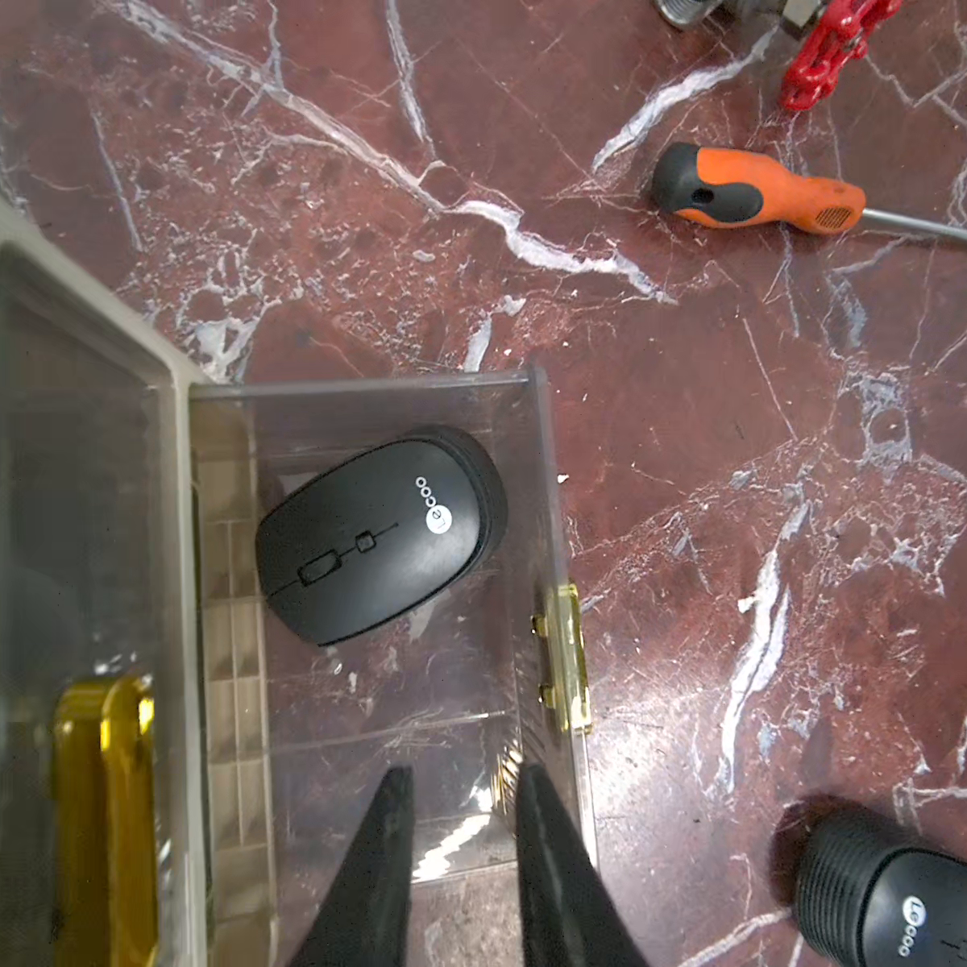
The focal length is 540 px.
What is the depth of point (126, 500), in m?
0.124
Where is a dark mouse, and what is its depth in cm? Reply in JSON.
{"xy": [392, 525], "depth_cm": 19.5}
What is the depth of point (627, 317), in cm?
26.1
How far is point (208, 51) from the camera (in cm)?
25.5
